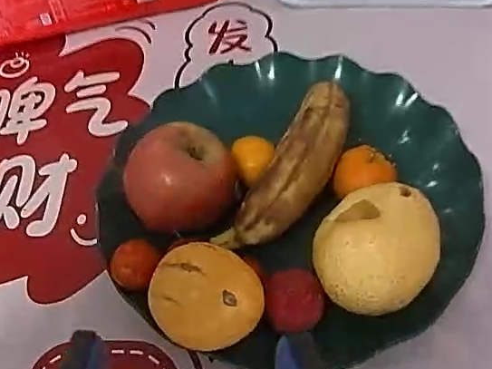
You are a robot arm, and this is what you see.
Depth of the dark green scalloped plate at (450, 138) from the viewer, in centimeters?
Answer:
33.1 cm
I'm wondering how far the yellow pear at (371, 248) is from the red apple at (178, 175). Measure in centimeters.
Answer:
11.5 cm
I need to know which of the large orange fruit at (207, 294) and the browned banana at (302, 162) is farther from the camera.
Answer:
the browned banana
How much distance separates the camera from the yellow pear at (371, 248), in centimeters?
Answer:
25.8 cm
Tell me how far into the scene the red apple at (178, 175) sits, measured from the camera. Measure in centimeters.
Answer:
31.2 cm
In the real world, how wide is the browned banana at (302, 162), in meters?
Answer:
0.035 m
